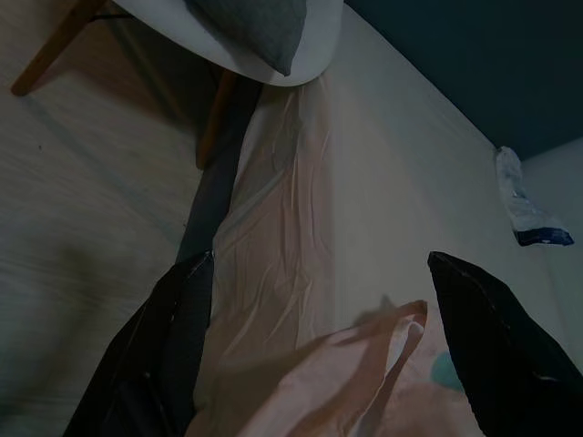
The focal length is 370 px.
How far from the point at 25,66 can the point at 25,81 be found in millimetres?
99

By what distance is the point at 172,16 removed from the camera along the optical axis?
0.476 metres

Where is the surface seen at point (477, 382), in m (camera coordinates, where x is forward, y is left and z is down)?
(0.086, -0.041, 0.040)

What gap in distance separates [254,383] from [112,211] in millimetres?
514

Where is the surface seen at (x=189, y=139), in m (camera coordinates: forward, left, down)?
(0.921, 0.282, -0.183)

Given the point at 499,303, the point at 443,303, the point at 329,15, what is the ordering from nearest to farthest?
the point at 499,303 < the point at 443,303 < the point at 329,15

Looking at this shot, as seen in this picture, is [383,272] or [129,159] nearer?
[383,272]

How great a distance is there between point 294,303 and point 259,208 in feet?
0.622

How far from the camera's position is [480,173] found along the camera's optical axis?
989mm

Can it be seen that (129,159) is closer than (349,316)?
No

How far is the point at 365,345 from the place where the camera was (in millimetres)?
377

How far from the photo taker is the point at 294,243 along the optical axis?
18.63 inches

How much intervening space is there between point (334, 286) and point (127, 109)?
0.693 metres

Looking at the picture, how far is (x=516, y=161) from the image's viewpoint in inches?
46.11

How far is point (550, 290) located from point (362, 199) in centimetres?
80.7

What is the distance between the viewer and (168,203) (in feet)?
2.720

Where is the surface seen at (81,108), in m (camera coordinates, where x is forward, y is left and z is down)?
(0.782, 0.476, -0.223)

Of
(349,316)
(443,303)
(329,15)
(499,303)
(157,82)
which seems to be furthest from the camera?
(157,82)

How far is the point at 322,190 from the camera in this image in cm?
50.0

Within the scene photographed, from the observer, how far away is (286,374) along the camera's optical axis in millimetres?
372

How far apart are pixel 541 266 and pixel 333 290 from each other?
2.966 feet

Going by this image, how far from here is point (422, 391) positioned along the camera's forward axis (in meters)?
0.363

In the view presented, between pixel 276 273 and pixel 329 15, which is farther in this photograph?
pixel 329 15
